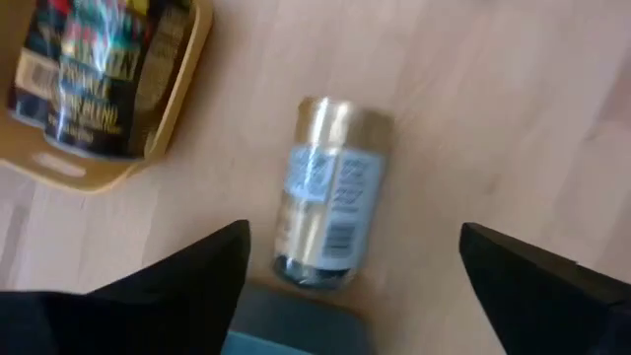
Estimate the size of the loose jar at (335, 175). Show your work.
Actual span: about 11.3 cm
Edges: (313, 289), (350, 101)
Span in pixels = sqrt((350 - 313)^2 + (289 - 101)^2) = 192 px
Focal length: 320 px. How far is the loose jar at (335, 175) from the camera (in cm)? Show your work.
Distance = focal length * actual span / span in pixels = 320 * 11.3 / 192 = 18.8 cm
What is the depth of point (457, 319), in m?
0.256
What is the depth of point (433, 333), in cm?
25.8
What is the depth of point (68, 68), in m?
0.161
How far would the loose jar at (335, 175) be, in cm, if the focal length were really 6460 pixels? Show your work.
Distance = focal length * actual span / span in pixels = 6460 * 11.3 / 192 = 380.2 cm
